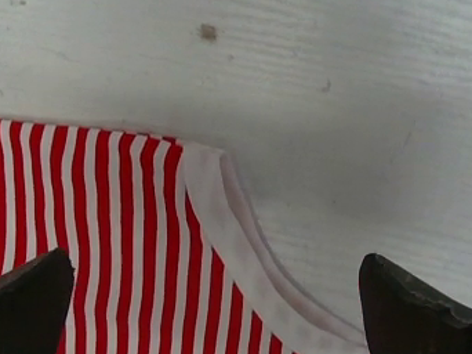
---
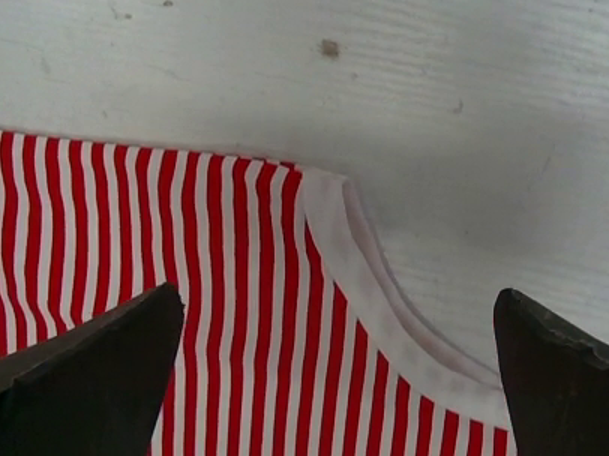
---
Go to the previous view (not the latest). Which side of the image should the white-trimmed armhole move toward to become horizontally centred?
left
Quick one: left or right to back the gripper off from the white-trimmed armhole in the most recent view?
left
